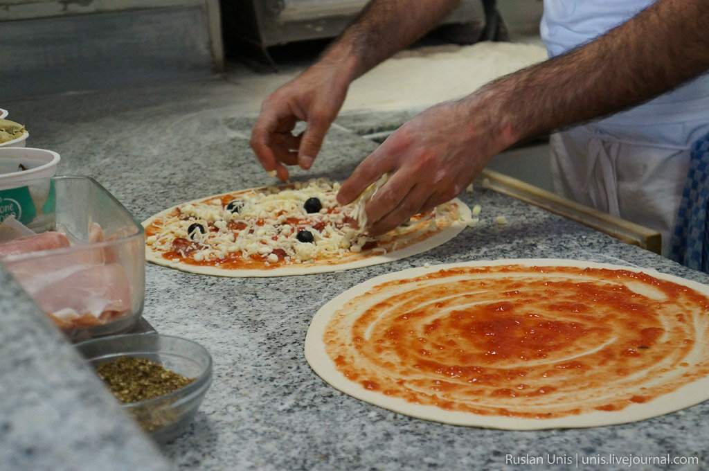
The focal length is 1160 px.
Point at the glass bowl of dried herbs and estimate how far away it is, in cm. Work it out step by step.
Pixel: (153, 378)
Edge pixels: (85, 341), (199, 405)
Apparent size = sqrt((199 - 85)^2 + (405 - 341)^2) = 131 px
Physical size ≈ 9.8 cm
Distance from the camera = focal length * physical size / apparent size = 1160 * 9.8 / 131 = 86.8 cm
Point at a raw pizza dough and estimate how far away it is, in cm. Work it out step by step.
Pixel: (273, 230)
Edge pixels: (145, 235), (469, 221)
Apparent size = sqrt((469 - 145)^2 + (235 - 221)^2) = 324 px
Physical size ≈ 34.2 cm
Distance from the camera = focal length * physical size / apparent size = 1160 * 34.2 / 324 = 122.4 cm
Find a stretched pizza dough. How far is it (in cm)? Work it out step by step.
Pixel: (321, 262)
Edge pixels: (145, 257), (466, 226)
Apparent size = sqrt((466 - 145)^2 + (257 - 226)^2) = 322 px
Physical size ≈ 32.6 cm
Distance from the camera = focal length * physical size / apparent size = 1160 * 32.6 / 322 = 117.4 cm
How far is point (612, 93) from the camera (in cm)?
112.6
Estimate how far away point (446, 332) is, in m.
0.995
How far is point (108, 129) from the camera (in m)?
1.661
